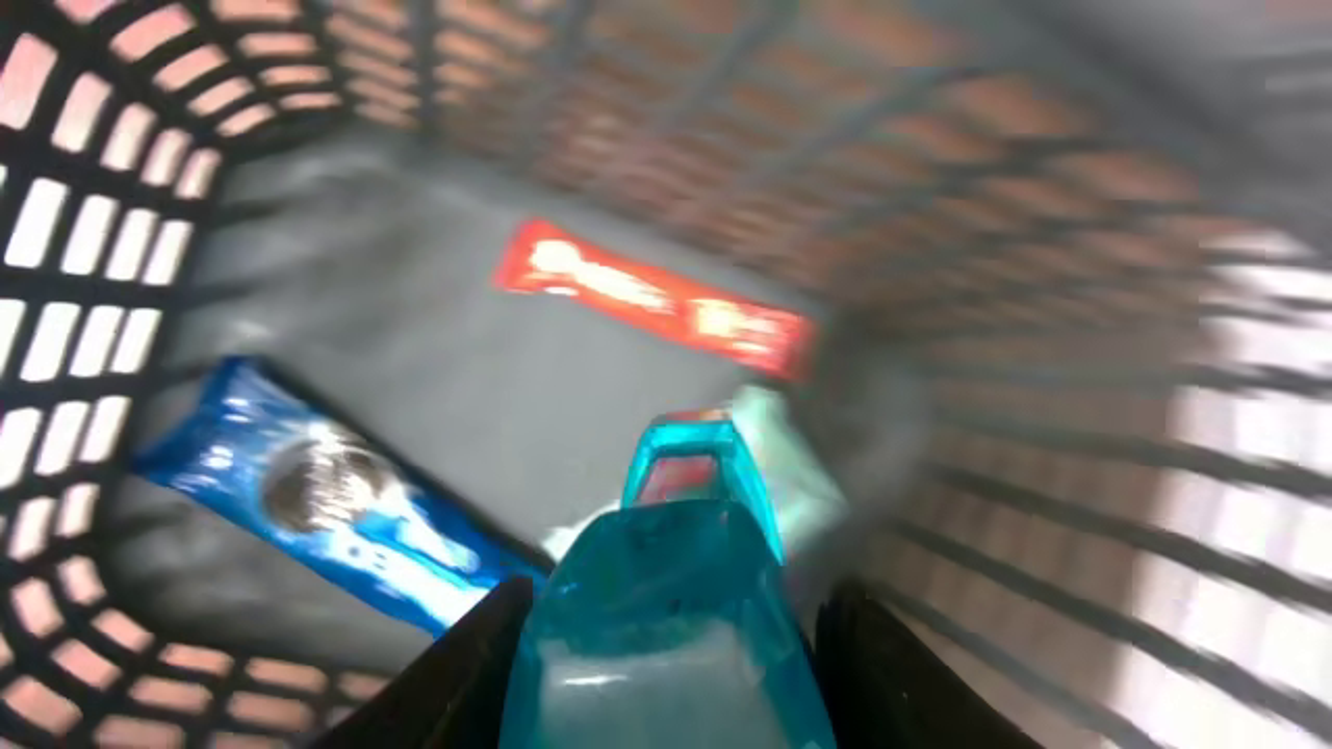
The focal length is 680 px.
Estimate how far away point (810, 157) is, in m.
0.20
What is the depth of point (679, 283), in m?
0.34
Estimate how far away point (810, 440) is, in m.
0.37
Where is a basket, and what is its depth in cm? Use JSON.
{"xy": [1006, 179], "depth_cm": 17.7}
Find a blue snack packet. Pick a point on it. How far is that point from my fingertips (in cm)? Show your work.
Where the fingertips would meet: at (663, 615), depth ≈ 9.5 cm
Blue snack packet: at (261, 458), depth ≈ 27.4 cm
Ahead = object depth - fingertip depth = 27.4 - 9.5 = 17.9 cm
Right of the fingertips ≈ -16.6 cm
Down from the fingertips ≈ 0.0 cm
Total distance = √(ahead² + right² + down²) = √(17.9² + (-16.6)² + 0.0²) = 24.4 cm
